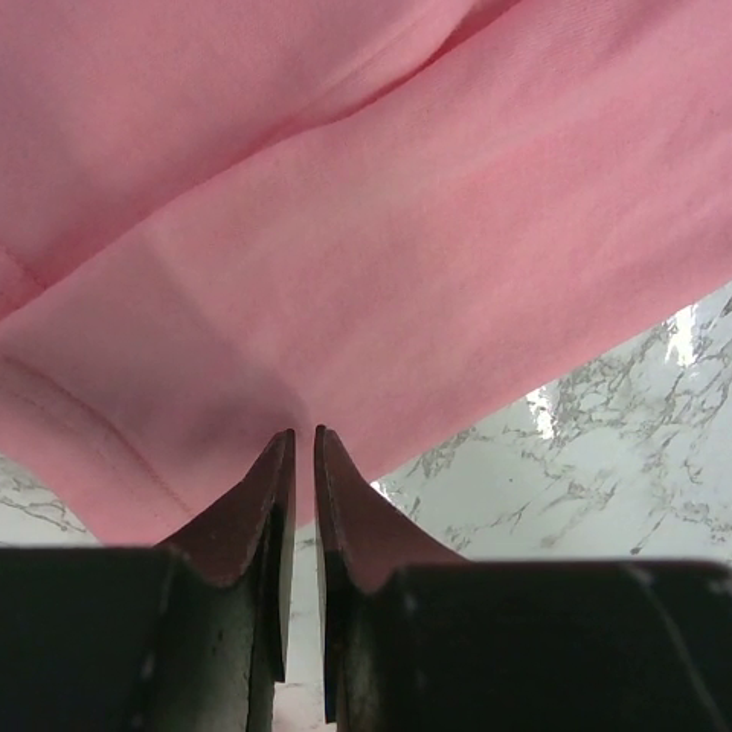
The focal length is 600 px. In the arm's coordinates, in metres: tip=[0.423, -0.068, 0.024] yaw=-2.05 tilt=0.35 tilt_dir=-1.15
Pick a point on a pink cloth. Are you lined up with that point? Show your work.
Pink cloth: at (163, 232)
Spot straight below the gripper: (294, 419)
Error right in the image ≈ -0.025 m
Error up in the image ≈ 0.056 m
Image right, in the arm's axes = (cos(yaw), sin(yaw)) = (cos(-2.05), sin(-2.05)) = (-0.461, -0.887)
Image up, in the arm's axes = (-sin(yaw), cos(yaw)) = (0.887, -0.461)
Move = error right × image right + error up × image up = -0.025 × (-0.461, -0.887) + 0.056 × (0.887, -0.461) = (0.061, -0.004) m
Goal = tip + move = (0.423, -0.068) + (0.061, -0.004) = (0.484, -0.072) m
Distance to move = √(0.061² + (-0.004)²) = 0.061 m
Lined up (within 0.02 m)? 0.061 ≥ 0.02, so no
